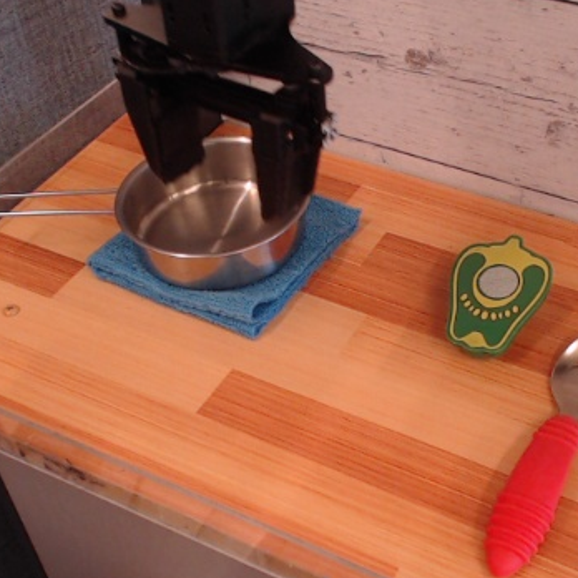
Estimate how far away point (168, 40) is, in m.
0.369
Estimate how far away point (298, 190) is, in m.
0.403
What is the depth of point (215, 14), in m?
0.348
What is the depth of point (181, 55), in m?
0.367
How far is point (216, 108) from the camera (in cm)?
38.7
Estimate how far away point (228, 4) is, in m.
0.350
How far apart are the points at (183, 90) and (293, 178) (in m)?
0.054
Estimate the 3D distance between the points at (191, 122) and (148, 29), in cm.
4.9
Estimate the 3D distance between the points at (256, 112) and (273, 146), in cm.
1.8
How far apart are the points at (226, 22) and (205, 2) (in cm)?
1.0
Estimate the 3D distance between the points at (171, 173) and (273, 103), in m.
0.075
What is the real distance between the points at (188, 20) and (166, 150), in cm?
7.0
